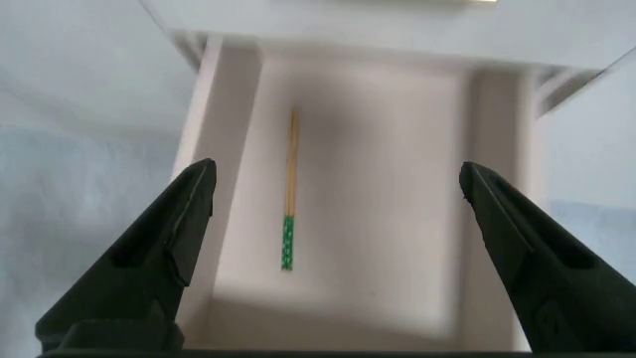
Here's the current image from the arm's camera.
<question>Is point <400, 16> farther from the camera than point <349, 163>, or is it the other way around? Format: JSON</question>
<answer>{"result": "point <349, 163>"}</answer>
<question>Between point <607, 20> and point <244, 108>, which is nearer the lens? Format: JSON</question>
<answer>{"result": "point <607, 20>"}</answer>
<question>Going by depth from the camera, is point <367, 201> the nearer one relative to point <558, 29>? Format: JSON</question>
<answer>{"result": false}</answer>
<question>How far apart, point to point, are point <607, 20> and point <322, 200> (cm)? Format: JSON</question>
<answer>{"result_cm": 32.8}</answer>
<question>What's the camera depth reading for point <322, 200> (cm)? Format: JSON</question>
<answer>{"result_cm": 44.6}</answer>
